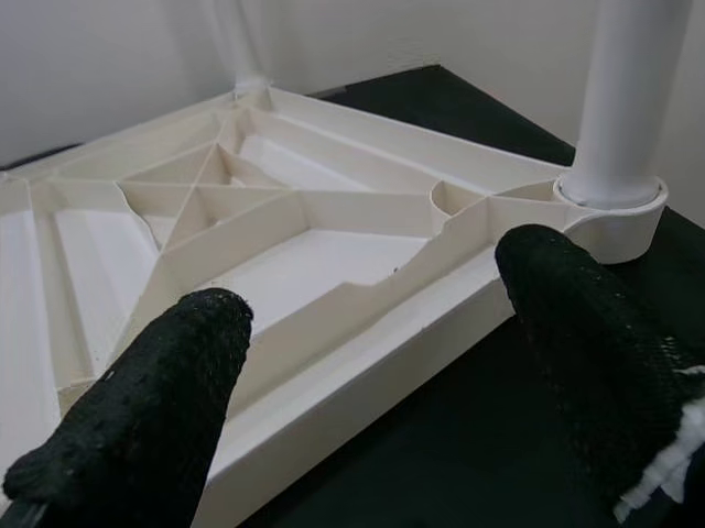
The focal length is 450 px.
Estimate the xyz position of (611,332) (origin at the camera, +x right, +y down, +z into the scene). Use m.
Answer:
(0.036, 0.010, 0.065)

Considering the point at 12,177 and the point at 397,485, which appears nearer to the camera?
the point at 397,485

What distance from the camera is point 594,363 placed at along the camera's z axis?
0.069 meters

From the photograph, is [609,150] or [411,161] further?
[411,161]

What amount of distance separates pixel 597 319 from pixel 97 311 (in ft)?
0.979

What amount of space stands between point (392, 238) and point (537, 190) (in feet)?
0.308

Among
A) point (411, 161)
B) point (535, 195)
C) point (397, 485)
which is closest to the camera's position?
point (397, 485)

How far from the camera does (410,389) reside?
0.202m

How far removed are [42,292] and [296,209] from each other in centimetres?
17.6

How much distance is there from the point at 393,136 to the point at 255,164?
154 mm

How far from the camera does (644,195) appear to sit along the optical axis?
225mm

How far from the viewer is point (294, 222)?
0.323 meters

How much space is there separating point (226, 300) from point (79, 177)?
47.0 cm

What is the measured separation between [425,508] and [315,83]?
58.2 centimetres

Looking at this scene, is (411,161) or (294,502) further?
(411,161)

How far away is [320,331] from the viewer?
21.4 cm

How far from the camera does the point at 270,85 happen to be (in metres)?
0.565

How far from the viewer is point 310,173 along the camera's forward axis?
411 mm

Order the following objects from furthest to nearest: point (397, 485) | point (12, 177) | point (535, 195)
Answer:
point (12, 177) > point (535, 195) > point (397, 485)

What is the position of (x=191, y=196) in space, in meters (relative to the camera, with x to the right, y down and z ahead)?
(-0.135, -0.052, 0.357)

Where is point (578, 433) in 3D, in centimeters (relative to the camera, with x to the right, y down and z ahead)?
(3.6, 2.8, 7.4)

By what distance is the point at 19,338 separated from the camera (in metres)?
0.262

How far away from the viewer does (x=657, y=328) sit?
63mm
